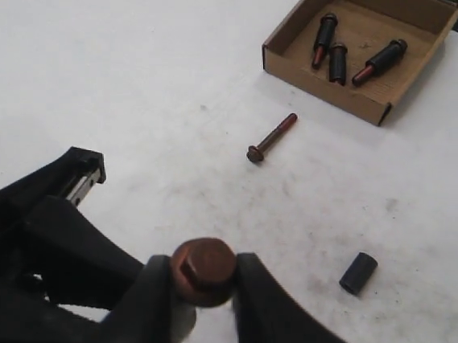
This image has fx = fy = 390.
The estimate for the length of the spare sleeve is 0.037 m.
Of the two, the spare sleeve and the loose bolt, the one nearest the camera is the spare sleeve.
